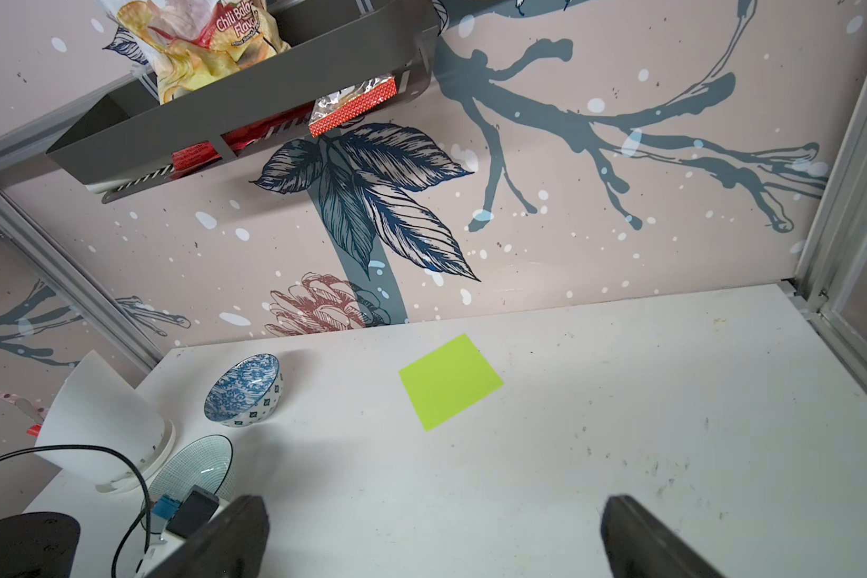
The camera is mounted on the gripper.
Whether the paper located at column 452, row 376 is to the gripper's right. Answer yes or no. Yes
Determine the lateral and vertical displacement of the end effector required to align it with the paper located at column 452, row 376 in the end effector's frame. Right: 2.7 cm and down: 21.4 cm
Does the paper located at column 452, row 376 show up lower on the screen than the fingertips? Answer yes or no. No
